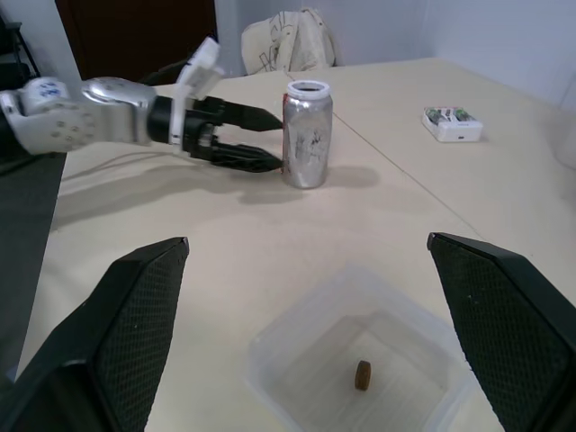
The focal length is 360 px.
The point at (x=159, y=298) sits 7.9 cm from the camera.
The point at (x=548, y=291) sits 6.7 cm from the camera.
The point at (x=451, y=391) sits 23.5 cm from the camera.
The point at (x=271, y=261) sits 32.4 cm from the camera.
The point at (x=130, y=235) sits 35.4 cm from the camera.
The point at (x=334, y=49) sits 126.3 cm from the camera.
